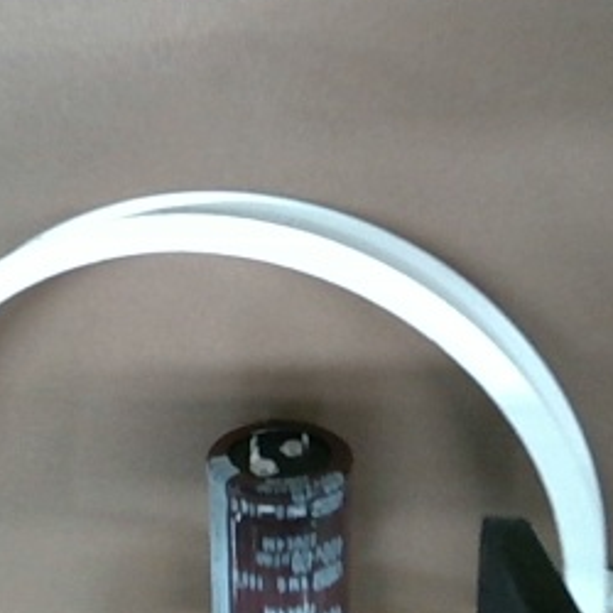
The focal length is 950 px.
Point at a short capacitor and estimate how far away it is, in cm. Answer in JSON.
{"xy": [275, 474], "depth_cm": 18.9}
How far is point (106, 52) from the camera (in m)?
0.195
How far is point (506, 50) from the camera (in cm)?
18.0
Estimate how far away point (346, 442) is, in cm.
20.7
